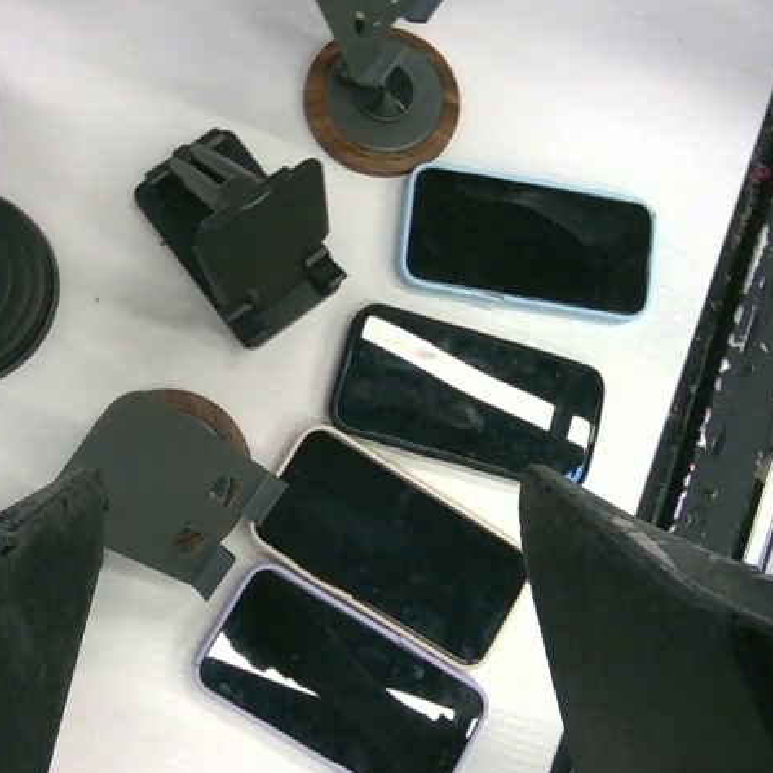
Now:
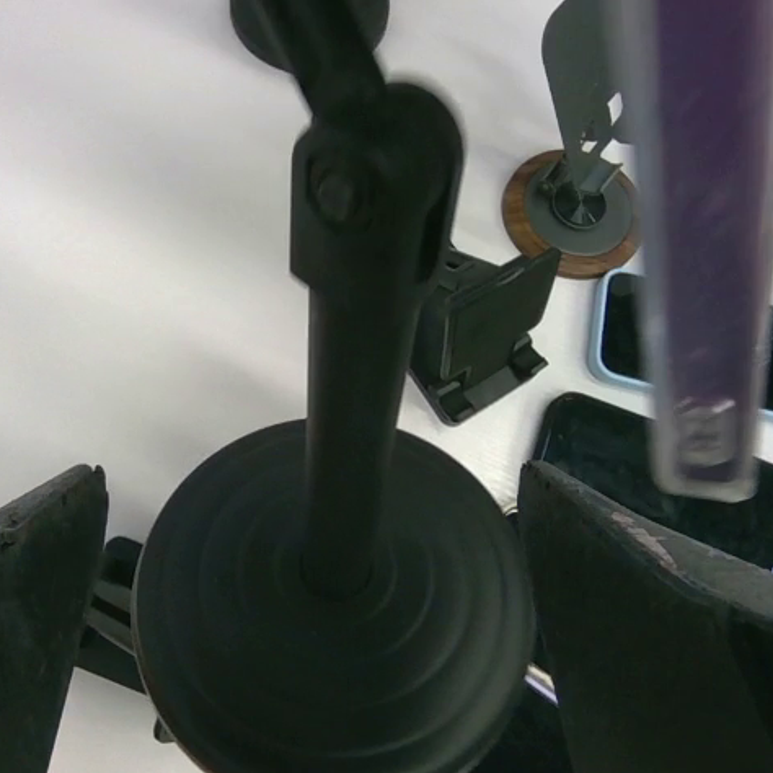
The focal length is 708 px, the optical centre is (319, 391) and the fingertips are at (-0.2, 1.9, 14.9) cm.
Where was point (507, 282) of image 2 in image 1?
[258, 203]
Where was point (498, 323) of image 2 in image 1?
[262, 245]
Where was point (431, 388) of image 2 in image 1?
[221, 312]
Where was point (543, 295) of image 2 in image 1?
[318, 207]
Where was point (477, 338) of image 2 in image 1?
[245, 261]
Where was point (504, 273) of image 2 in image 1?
[260, 189]
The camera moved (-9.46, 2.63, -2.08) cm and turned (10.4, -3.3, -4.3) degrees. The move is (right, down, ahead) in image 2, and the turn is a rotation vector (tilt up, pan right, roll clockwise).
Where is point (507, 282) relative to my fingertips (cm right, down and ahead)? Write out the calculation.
Match in image 1: (258, 203)
Lens distortion: small
Without the rotation = (258, 203) rotated by (-10.4, 3.3, 4.3) degrees = (309, 334)
Parallax in x = 309 - 507 = -198 px
Pixels from centre = 309 - 319 = -10 px
Depth = (focal length * move right - pixels from centre * move ahead) / parallax = (708 * (-9.46) - (-10) * (-2.08)) / (-198) = (-6697.68 - 20.8) / (-198) = -6718.48 / (-198) = 33.9 cm
Right of the camera = (x - centre x) * depth / focal length = (507 - 319) * 33.9 / 708 = 9.0 cm
Down from the camera = (y - centre y) * depth / focal length = (282 - 391) * 33.9 / 708 = -5.2 cm
From the fingertips = (right, down, depth) - fingertips = (9.0, -5.2, 33.9) - (-0.2, 1.9, 14.9) = (9.2, -7.1, 19.0) cm
Between the fingers? no
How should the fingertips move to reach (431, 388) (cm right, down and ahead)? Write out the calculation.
Match in image 1: (221, 312)
Lens distortion: small
Without the rotation = (221, 312) rotated by (-10.4, 3.3, 4.3) degrees = (264, 435)
Parallax in x = 264 - 431 = -167 px
Pixels from centre = 264 - 319 = -55 px
Depth = (focal length * move right - pixels from centre * move ahead) / parallax = (708 * (-9.46) - (-55) * (-2.08)) / (-167) = (-6697.68 - 114.4) / (-167) = -6812.08 / (-167) = 40.8 cm
Right of the camera = (x - centre x) * depth / focal length = (431 - 319) * 40.8 / 708 = 6.5 cm
Down from the camera = (y - centre y) * depth / focal length = (388 - 391) * 40.8 / 708 = -0.2 cm
From the fingertips = (right, down, depth) - fingertips = (6.5, -0.2, 40.8) - (-0.2, 1.9, 14.9) = (6.7, -2.1, 25.9) cm
Between the fingers? no
